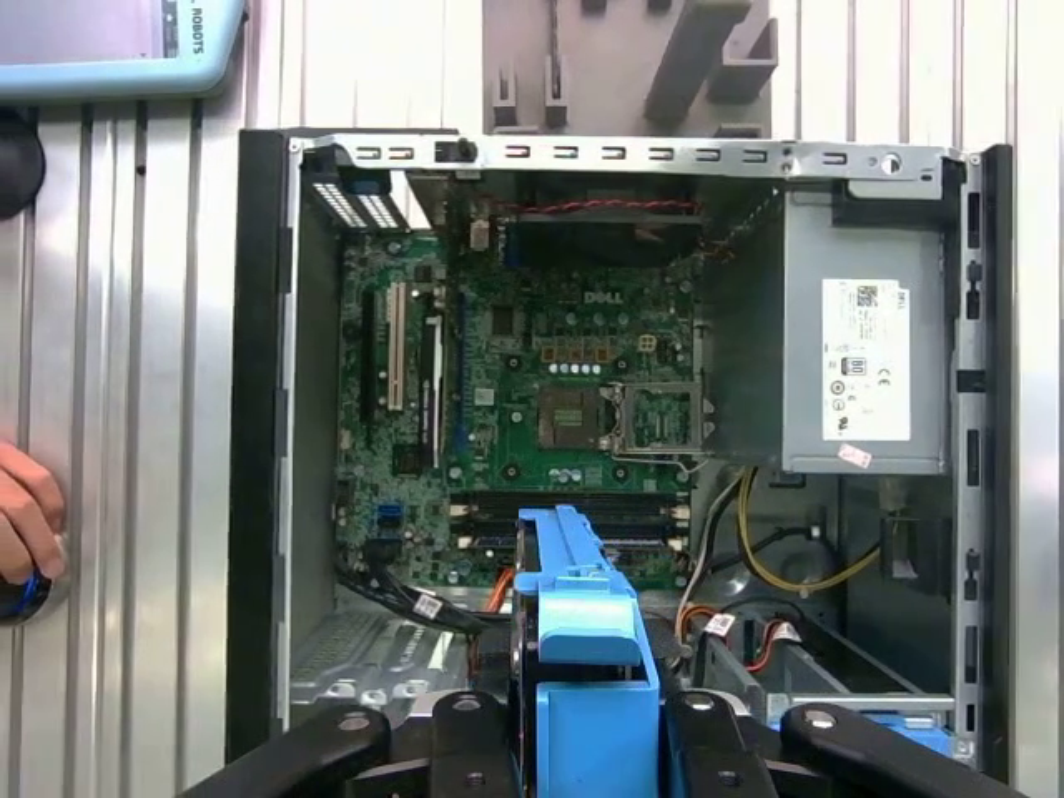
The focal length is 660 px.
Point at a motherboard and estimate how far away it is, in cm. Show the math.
Location: (549, 399)
Opposite edges: (340, 403), (705, 416)
Size in the image = √((705 − 340)² + (416 − 403)²) = 365 px
True size ≈ 24.6 cm
Depth = focal length × true size / size in the image = 660 × 24.6 / 365 = 44.5 cm
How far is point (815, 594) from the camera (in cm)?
45.4
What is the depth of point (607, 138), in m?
0.302
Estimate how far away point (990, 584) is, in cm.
30.2
